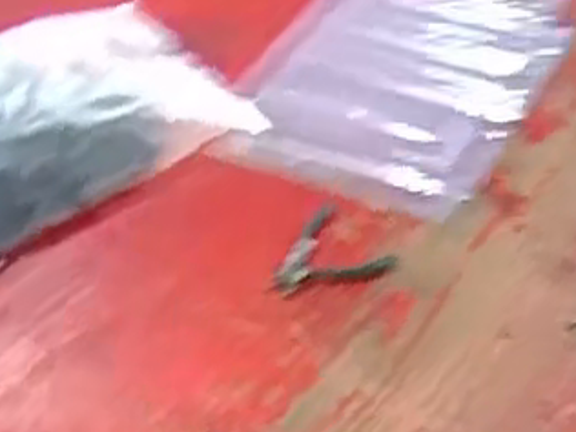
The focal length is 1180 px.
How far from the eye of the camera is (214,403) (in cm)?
98.5

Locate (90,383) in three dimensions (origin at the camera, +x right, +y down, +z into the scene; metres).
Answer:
(-0.168, 0.142, 0.995)

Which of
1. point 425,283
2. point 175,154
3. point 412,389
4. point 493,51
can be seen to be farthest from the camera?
point 493,51

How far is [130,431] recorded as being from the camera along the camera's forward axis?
965 mm

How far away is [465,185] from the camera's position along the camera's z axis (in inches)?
46.25

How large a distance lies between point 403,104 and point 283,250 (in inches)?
9.37

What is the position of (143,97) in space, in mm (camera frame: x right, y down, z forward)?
(-148, -121, 1198)

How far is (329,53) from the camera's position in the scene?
1.308m

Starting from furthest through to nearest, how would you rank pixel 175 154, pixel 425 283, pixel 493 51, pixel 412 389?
pixel 493 51, pixel 175 154, pixel 425 283, pixel 412 389

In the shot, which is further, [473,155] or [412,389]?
[473,155]

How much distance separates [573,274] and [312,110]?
0.331 metres

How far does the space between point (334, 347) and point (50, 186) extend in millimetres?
328

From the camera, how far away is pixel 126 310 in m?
1.052

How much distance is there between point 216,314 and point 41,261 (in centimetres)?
17.8

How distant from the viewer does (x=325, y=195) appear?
116.1cm

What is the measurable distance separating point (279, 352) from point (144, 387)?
119 millimetres

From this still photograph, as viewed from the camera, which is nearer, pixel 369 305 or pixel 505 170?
pixel 369 305

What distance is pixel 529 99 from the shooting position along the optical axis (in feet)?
4.179

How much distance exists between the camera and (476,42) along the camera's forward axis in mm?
1346

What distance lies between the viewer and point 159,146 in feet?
3.890

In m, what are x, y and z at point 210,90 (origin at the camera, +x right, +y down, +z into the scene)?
(-0.082, -0.133, 1.244)

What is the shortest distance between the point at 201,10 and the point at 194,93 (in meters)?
0.210

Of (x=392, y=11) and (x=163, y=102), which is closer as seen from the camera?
(x=163, y=102)
